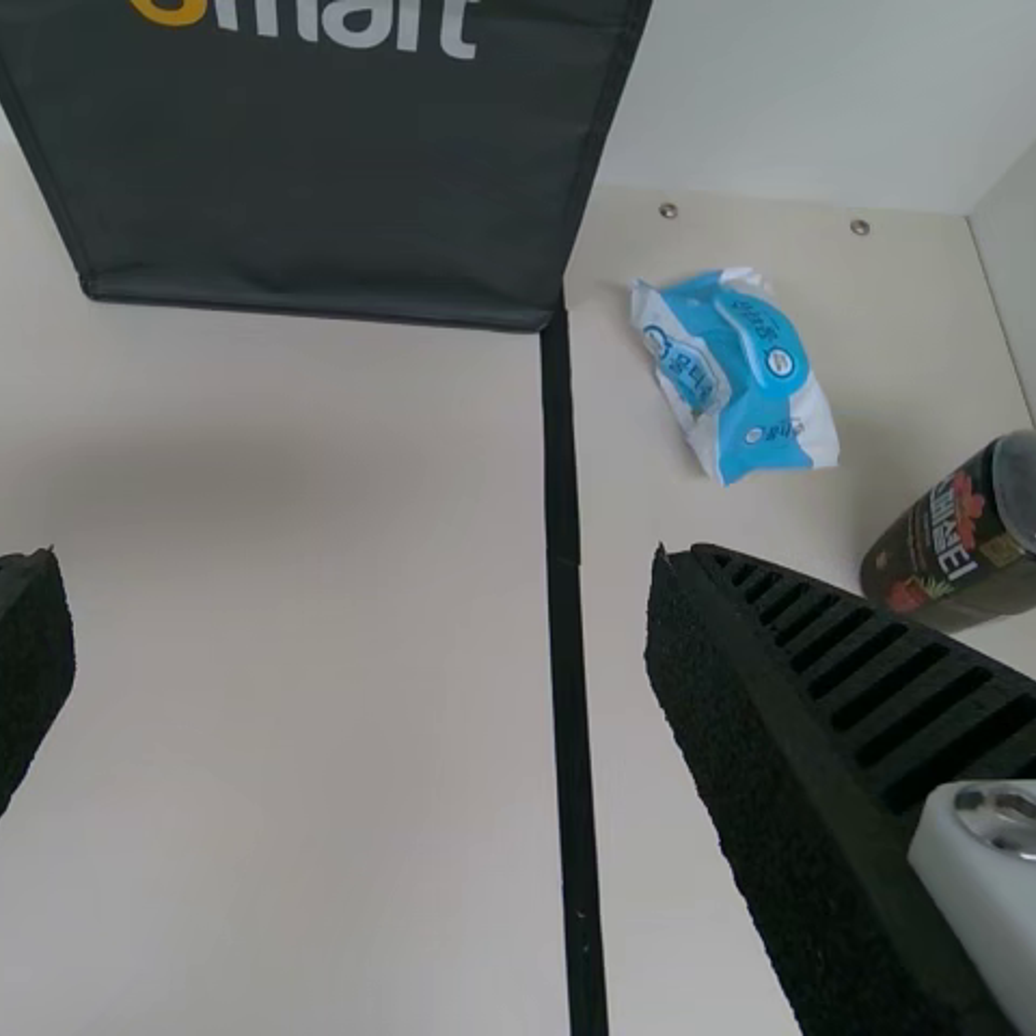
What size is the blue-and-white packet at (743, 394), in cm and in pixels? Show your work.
Real size ≈ 12.7 cm
Edges: (693, 277), (775, 468)
Size in pixels = √((775 - 693)² + (468 - 277)²) = 208 px
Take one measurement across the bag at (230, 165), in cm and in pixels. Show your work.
Real size ≈ 29.3 cm
Edges: (31, 165), (596, 165)
Size in pixels = 596 - 31 = 565 px
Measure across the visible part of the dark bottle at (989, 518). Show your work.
Real size ≈ 7.9 cm
Edges: (972, 458), (1016, 612)
Size in pixels = √((1016 - 972)² + (612 - 458)²) = 160 px
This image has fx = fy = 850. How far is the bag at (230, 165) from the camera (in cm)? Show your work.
Depth = focal length · real size / size in pixels = 850 · 29.3 / 565 = 44.1 cm
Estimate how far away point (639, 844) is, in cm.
41.2
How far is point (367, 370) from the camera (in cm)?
51.6
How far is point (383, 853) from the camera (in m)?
0.402
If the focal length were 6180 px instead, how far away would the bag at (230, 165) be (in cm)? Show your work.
Depth = focal length · real size / size in pixels = 6180 · 29.3 / 565 = 320.5 cm
